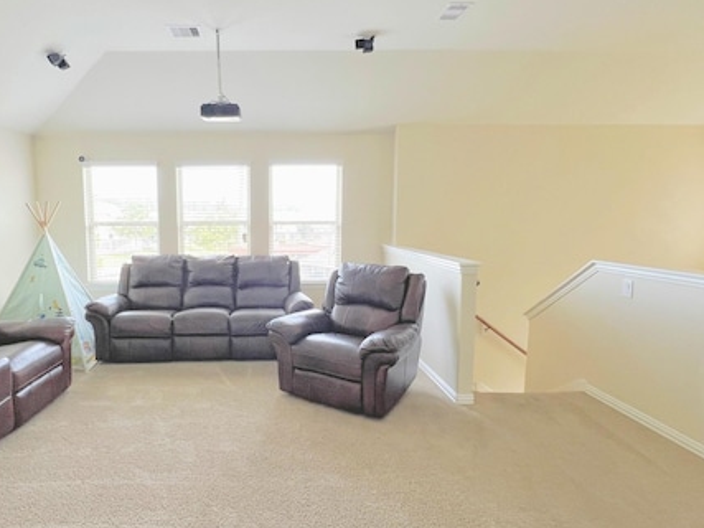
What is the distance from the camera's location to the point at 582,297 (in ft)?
12.8

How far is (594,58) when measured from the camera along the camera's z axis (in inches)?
189

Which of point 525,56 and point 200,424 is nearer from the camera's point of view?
point 200,424

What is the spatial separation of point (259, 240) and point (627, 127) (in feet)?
15.8

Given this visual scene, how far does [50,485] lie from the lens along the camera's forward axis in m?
2.04

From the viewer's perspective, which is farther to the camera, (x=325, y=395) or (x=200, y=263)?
(x=200, y=263)

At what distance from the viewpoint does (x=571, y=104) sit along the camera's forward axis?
538 centimetres

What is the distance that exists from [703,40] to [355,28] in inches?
131

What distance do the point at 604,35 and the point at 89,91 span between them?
517cm

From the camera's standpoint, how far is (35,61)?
3418 millimetres

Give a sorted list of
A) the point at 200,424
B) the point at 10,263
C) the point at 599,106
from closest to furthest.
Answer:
the point at 200,424, the point at 10,263, the point at 599,106

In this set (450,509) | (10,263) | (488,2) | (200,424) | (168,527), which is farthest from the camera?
(10,263)

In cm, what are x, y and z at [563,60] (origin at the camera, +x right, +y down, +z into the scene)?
(210, -210, 474)

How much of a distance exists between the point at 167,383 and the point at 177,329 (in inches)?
25.5

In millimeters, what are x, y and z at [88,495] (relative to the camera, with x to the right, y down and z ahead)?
(-1374, 1207, 1991)

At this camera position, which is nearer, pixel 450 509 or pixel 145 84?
pixel 450 509

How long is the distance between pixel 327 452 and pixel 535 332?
2.79 m

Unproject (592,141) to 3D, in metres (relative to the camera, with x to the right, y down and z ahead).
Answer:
(2.92, -1.54, 5.84)

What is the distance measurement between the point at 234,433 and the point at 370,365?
3.42 feet

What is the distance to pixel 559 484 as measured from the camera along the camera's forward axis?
8.23ft

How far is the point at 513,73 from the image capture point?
189 inches

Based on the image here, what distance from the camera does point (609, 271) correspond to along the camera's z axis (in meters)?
3.68

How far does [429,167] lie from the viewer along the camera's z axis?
555cm
